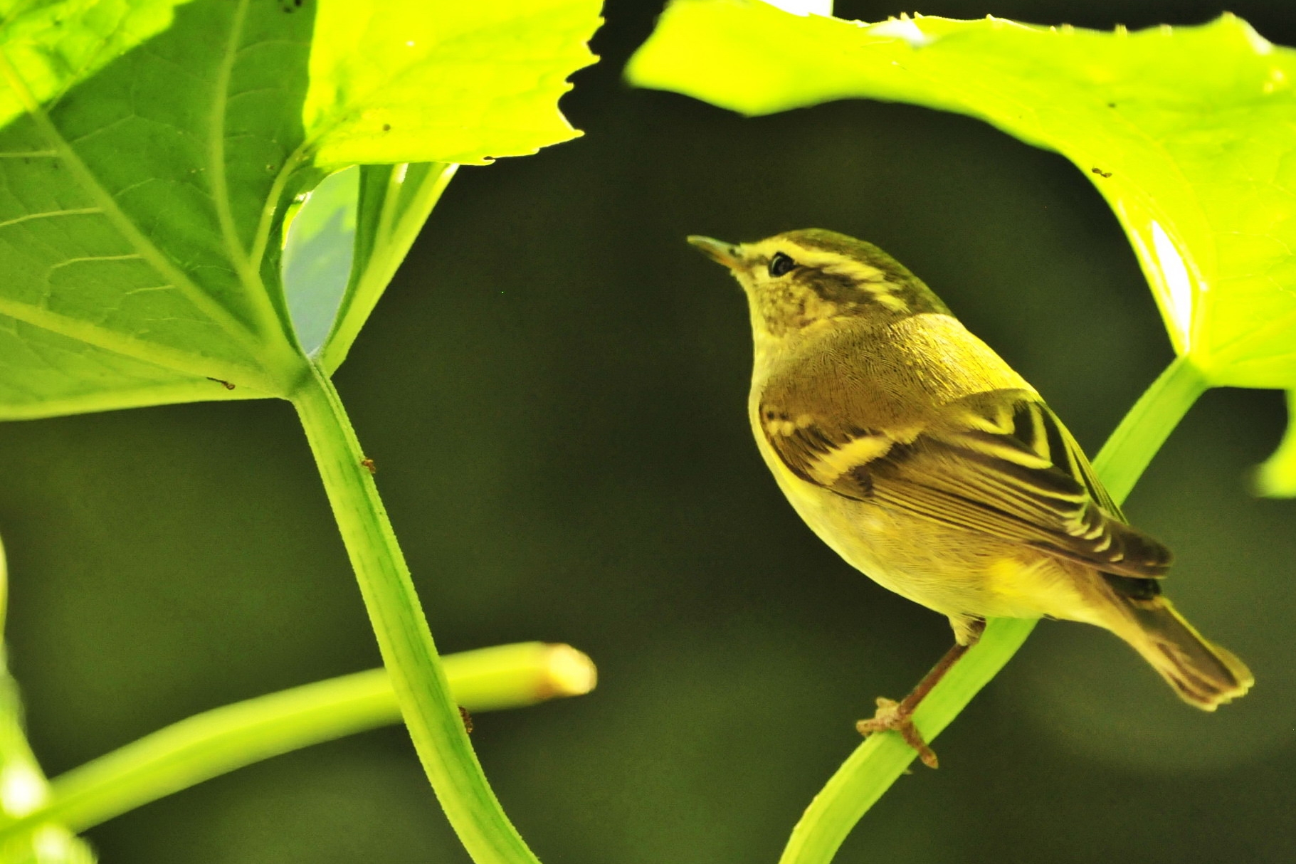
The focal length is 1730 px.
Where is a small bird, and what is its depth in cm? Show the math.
Pixel: (941, 465)
Edge pixels: (687, 238), (1215, 706)
Size in the image = sqrt((1215 - 687)^2 + (706 - 238)^2) = 706 px
True size ≈ 9.6 cm
Distance from the camera = focal length * true size / size in the image = 1730 * 9.6 / 706 = 23.5 cm
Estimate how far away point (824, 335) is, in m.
0.271
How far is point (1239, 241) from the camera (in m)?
0.171
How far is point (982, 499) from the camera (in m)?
0.231
